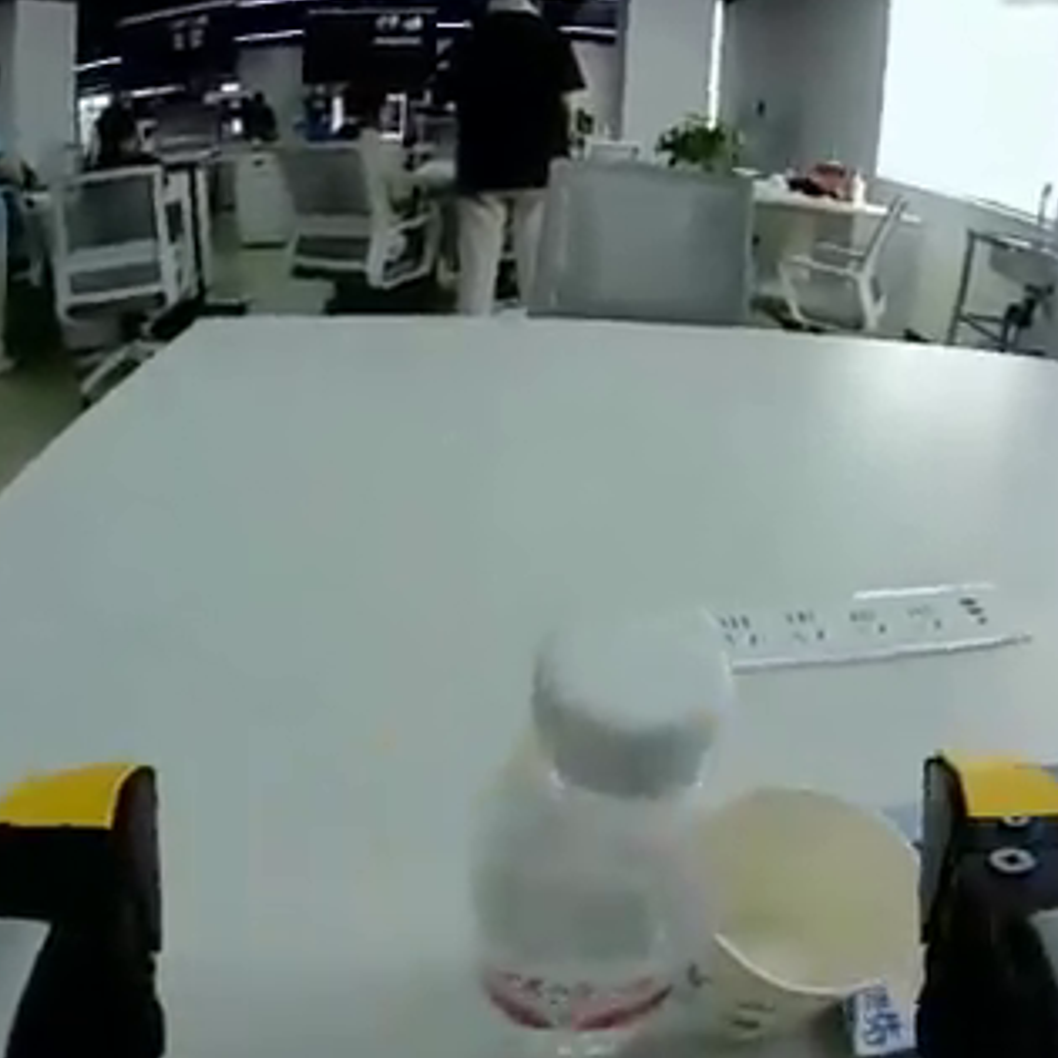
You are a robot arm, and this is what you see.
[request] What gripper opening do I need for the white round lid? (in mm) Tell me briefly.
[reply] I'd put it at 30 millimeters.
